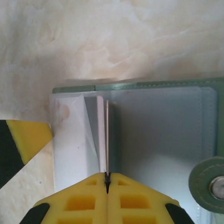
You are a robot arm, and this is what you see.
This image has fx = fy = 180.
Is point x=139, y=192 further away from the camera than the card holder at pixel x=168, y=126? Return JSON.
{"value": false}
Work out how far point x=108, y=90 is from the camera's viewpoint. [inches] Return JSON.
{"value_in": 5.6}
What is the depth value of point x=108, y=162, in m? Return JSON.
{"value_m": 0.133}
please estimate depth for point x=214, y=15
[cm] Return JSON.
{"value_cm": 9.6}
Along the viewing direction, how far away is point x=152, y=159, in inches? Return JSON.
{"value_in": 4.7}
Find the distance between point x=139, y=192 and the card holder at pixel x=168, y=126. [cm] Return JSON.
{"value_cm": 5.2}
